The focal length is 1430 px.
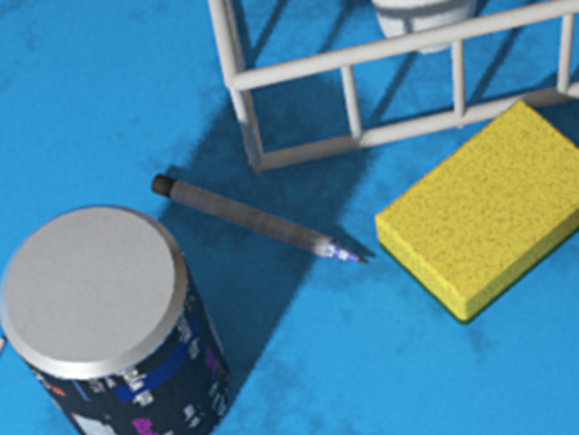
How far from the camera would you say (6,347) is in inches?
25.91

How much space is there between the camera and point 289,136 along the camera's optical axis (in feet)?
2.275

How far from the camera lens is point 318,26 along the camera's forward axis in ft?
2.370

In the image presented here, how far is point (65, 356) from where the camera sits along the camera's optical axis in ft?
1.737

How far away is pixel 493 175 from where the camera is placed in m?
0.637

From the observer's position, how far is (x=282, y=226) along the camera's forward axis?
659mm

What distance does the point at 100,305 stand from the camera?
538mm

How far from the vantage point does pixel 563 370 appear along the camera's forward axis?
61.8cm

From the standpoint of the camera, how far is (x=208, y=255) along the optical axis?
26.29 inches

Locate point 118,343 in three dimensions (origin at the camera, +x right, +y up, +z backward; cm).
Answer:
(-6.4, -4.7, -52.9)
